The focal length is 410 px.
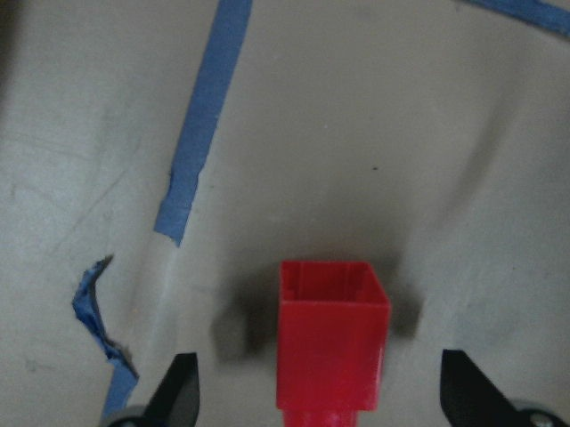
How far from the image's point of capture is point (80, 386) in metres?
0.160

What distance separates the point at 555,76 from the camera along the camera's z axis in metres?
0.129

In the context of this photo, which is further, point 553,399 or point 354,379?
point 553,399

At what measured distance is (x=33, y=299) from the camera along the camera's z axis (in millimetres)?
149

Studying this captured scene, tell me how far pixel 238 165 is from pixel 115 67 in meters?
0.048

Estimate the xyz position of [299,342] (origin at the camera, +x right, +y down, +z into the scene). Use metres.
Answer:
(0.004, 0.037, 0.119)

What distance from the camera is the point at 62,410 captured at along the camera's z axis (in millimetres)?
163

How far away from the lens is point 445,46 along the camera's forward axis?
0.414 feet

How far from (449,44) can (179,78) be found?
0.274 ft

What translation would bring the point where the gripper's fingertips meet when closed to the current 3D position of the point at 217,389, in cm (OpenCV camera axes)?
(-3.9, 1.1, 0.1)

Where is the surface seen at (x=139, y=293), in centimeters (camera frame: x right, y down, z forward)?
(-5.3, 2.9, 14.9)

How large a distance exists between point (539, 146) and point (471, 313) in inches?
2.48

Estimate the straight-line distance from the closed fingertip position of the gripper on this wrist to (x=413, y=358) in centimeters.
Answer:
3.7

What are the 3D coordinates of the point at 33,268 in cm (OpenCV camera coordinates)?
(-9.0, 1.9, 14.6)

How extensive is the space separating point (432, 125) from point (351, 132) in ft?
0.085

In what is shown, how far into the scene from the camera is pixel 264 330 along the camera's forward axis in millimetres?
154

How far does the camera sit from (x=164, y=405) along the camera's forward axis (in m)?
0.113

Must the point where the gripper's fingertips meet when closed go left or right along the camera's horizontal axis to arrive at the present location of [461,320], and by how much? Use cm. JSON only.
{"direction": "right", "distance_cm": 5.3}

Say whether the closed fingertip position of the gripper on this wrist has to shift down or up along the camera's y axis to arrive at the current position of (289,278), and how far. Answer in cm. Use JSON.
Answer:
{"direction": "up", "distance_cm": 3.6}

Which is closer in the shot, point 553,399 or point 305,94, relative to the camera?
point 305,94

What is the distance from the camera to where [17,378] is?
0.159 meters

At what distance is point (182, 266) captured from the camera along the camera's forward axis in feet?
0.480

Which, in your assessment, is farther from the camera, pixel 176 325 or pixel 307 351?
pixel 176 325

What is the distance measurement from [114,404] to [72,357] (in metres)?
0.025

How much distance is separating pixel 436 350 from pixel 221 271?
0.086 metres
